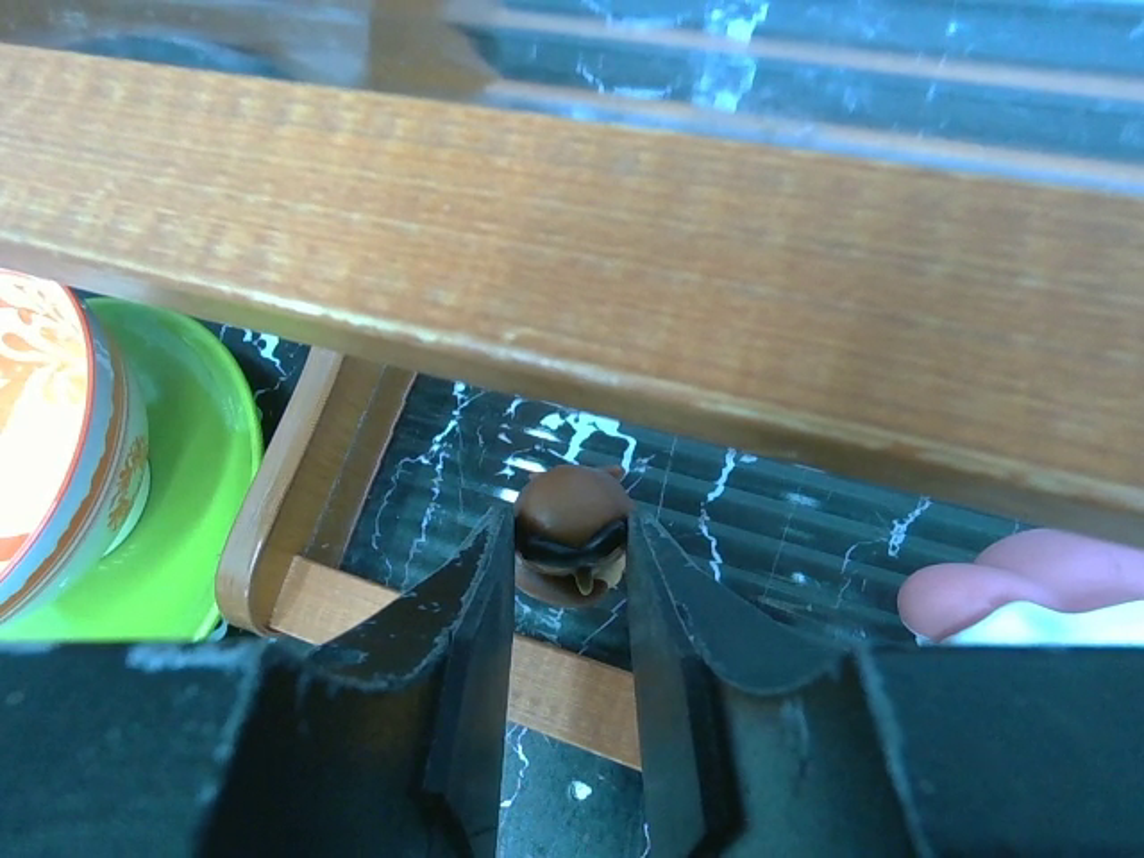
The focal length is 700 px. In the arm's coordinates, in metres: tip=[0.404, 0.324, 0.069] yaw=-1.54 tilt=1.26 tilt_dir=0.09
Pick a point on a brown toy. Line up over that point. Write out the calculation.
Brown toy: at (574, 508)
Where the gripper would land: (570, 527)
Offset right in the image ≈ 0.003 m
Offset up in the image ≈ 0.002 m
Image right, in the arm's axes = (cos(yaw), sin(yaw)) = (cos(-1.54), sin(-1.54)) = (0.031, -1.000)
Image up, in the arm's axes = (-sin(yaw), cos(yaw)) = (1.000, 0.031)
Move = offset right * image right + offset up * image up = 0.003 * (0.031, -1.000) + 0.002 * (1.000, 0.031) = (0.002, -0.003) m
Goal = tip + move = (0.404, 0.324) + (0.002, -0.003) = (0.406, 0.321) m
Length of the move = sqrt(0.002^2 + (-0.003)^2) = 0.004 m
Lined up already (within 0.02 m)? 0.004 < 0.02, so yes
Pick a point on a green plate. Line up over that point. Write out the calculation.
Green plate: at (149, 590)
Where the gripper would land: (570, 527)
Offset right in the image ≈ -0.144 m
Offset up in the image ≈ 0.000 m
Image right, in the arm's axes = (cos(yaw), sin(yaw)) = (cos(-1.54), sin(-1.54)) = (0.031, -1.000)
Image up, in the arm's axes = (-sin(yaw), cos(yaw)) = (1.000, 0.031)
Move = offset right * image right + offset up * image up = -0.144 * (0.031, -1.000) + 0.000 * (1.000, 0.031) = (-0.004, 0.144) m
Goal = tip + move = (0.404, 0.324) + (-0.004, 0.144) = (0.400, 0.468) m
Length of the move = sqrt((-0.004)^2 + 0.144^2) = 0.144 m
Lined up already (within 0.02 m)? 0.144 >= 0.02, so no
